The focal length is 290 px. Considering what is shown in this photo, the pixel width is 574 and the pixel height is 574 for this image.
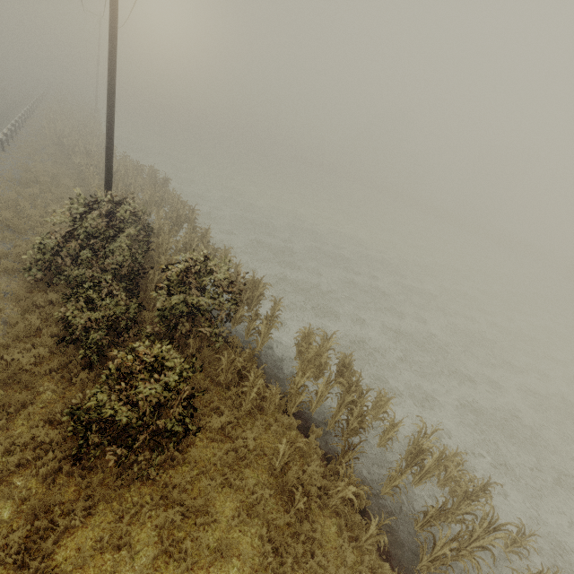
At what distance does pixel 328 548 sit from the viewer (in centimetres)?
658

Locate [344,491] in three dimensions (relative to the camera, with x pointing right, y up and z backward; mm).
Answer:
(1370, -4832, -6797)

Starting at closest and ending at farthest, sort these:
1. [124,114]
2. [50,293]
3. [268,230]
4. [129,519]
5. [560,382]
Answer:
[129,519]
[50,293]
[560,382]
[268,230]
[124,114]

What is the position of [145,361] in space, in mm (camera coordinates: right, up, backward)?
(-2993, -1587, -6082)

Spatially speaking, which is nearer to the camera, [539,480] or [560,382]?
[539,480]

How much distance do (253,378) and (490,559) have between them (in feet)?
25.5

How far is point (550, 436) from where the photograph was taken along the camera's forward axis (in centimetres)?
1238

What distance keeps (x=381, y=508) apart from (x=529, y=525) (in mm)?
5030

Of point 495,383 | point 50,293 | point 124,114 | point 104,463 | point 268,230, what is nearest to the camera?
point 104,463

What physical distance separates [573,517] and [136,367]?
14176 millimetres

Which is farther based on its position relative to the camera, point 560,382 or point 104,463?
point 560,382

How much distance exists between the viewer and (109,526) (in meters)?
5.52

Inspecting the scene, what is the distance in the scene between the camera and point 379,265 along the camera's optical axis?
24656 mm

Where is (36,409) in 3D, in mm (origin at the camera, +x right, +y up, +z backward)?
(-6114, -2986, -7000)

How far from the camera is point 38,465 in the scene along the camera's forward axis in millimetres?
6184

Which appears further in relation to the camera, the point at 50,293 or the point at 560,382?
the point at 560,382

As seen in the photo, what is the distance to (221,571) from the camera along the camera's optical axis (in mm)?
5754

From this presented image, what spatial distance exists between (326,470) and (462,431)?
21.3 ft

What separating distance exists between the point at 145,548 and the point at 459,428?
11.0 meters

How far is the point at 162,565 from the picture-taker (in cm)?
559

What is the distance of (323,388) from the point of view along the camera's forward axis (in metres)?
9.19
